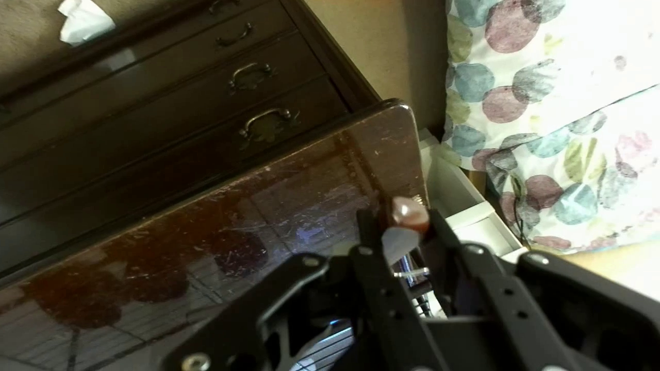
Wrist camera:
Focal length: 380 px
[INFO] the point at <248, 279> range from camera: 0.593 m
[INFO] the point at <432, 181> camera distance: 1.635 m
[INFO] the point at <4, 135> z-depth: 0.752 m
[INFO] distance camera to the point at <368, 327>: 0.091 m
[INFO] nearer to lens (the point at <78, 265> / the point at <640, 284>): the point at <78, 265>
[INFO] the point at <432, 181> → the point at <640, 284> length: 0.786 m
[INFO] camera-to-point at <135, 234> distance: 0.450 m
